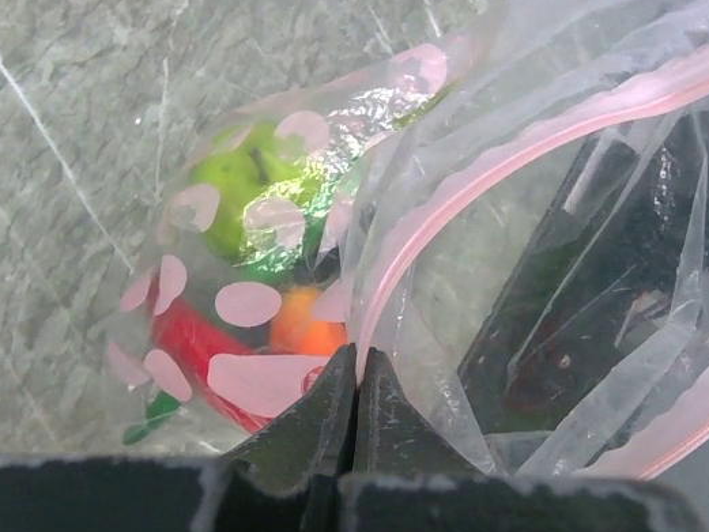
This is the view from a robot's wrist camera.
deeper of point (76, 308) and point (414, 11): Point (414, 11).
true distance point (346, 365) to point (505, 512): 4 in.
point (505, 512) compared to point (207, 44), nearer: Point (505, 512).
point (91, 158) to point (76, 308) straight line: 3 in.
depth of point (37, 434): 12 in.
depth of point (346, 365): 5 in.
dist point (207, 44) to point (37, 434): 10 in.
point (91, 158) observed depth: 14 in.
